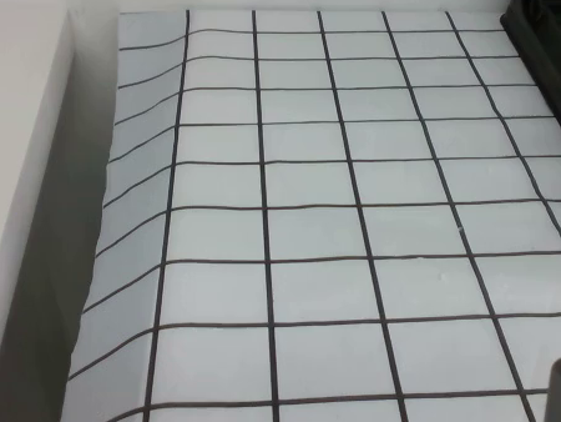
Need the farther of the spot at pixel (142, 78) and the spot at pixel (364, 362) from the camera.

The spot at pixel (142, 78).

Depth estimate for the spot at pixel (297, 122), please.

~43.4 centimeters.

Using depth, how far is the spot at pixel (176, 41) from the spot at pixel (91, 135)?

~11.8 centimeters.

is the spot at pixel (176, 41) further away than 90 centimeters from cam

No.

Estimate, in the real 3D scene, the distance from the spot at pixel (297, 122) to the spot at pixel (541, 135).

~14.2 centimeters.

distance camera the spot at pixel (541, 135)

~43.4 centimeters.

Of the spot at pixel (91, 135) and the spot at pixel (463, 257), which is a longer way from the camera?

The spot at pixel (91, 135).

